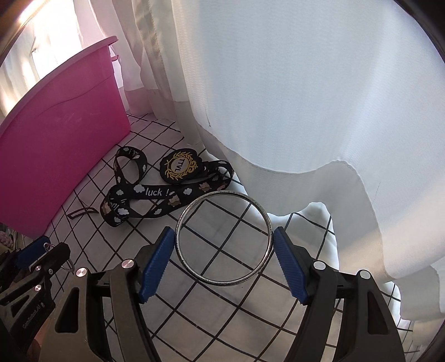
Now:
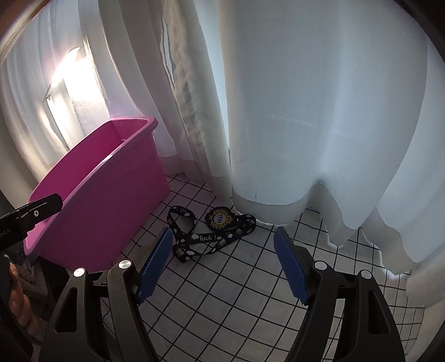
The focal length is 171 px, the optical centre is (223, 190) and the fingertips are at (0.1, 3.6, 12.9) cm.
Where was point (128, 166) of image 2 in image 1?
[69, 90]
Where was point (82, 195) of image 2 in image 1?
[10, 124]
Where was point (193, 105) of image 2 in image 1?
[149, 1]
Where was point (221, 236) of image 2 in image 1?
[175, 191]
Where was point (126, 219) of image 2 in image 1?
[66, 162]
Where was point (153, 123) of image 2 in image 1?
[110, 38]
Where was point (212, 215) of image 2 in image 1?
[171, 160]
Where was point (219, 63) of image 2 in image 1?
out of view
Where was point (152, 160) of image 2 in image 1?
[105, 85]
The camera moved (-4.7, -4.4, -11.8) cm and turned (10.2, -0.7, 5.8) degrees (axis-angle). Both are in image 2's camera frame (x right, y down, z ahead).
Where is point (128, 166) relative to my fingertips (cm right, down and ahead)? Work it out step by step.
Same point in image 1: (69, 90)
Lens distortion: too large to triangulate
Depth ~ 26.1 cm
Right of the camera ~ -16.6 cm
Down from the camera ~ -4.1 cm
From the fingertips = (right, down, depth) - fingertips = (-16.6, -4.1, 26.1) - (0.1, 3.6, 12.9) = (-16.7, -7.7, 13.2) cm
Would the fingertips close on that exact spot? no
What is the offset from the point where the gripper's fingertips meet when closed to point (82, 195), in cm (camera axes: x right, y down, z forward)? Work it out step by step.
Same point in image 1: (10, 124)
Lens distortion: too large to triangulate
Depth ~ 18.2 cm
Right of the camera ~ -20.2 cm
Down from the camera ~ 0.7 cm
From the fingertips = (right, down, depth) - fingertips = (-20.2, 0.7, 18.2) - (0.1, 3.6, 12.9) = (-20.3, -2.9, 5.3) cm
Would the fingertips close on that exact spot? no
